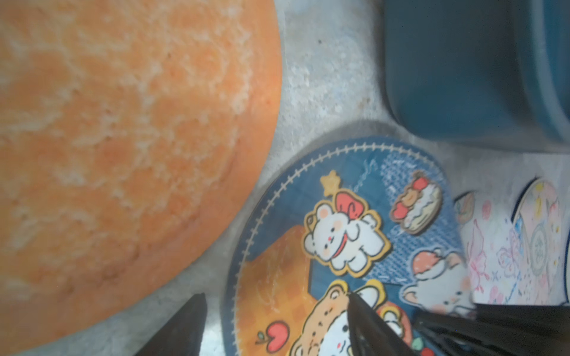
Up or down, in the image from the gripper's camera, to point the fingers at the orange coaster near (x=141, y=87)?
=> Up
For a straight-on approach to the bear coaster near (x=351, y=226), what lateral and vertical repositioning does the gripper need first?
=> 4.5 cm to the right, 1.0 cm up
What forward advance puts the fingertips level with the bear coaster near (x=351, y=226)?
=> Approximately 3.6 cm
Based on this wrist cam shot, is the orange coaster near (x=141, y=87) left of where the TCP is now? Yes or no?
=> Yes
